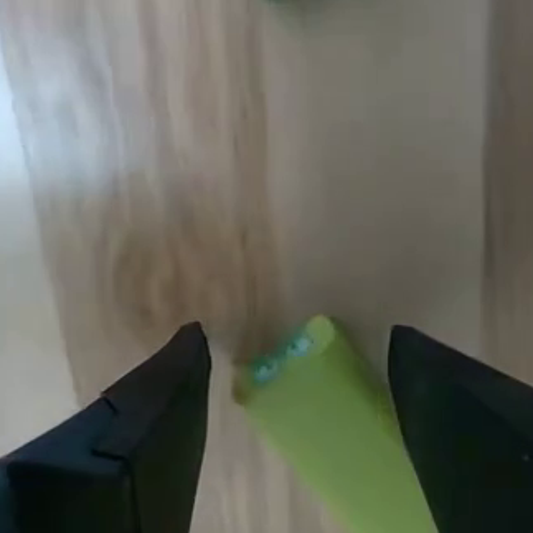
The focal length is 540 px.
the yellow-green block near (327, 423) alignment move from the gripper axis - Right by 0.2 inches, down by 0.5 inches
